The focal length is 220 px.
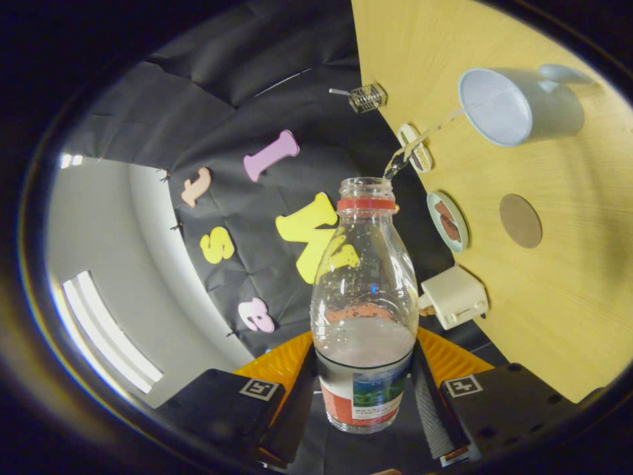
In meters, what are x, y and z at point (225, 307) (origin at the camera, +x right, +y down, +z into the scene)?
(-0.595, 0.485, 1.211)

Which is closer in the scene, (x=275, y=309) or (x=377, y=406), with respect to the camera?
(x=377, y=406)

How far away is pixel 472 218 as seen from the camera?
0.379 m

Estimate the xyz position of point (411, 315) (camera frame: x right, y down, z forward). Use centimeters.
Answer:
(4.5, 4.4, 9.3)

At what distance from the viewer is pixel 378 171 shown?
75.1cm

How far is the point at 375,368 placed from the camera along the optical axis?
85 millimetres

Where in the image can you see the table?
[593, 277]

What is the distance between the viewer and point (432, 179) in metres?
0.515

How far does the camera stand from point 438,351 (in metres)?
0.086

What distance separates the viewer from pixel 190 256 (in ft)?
4.096

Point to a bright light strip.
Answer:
(111, 343)

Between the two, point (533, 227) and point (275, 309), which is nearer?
point (533, 227)

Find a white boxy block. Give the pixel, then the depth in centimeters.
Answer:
[454,297], 45.9 centimeters

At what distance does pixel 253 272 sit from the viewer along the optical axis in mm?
1071

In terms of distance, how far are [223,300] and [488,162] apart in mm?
1408

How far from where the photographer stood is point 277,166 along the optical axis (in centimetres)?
90.9

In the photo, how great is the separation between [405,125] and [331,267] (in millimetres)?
553

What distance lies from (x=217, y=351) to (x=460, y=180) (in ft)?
6.190

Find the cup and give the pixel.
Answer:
[513,105]

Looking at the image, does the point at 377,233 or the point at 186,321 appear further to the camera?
the point at 186,321

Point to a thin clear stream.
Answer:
(418, 145)

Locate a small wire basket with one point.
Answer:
(366, 97)

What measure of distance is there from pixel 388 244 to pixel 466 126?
1.018 feet
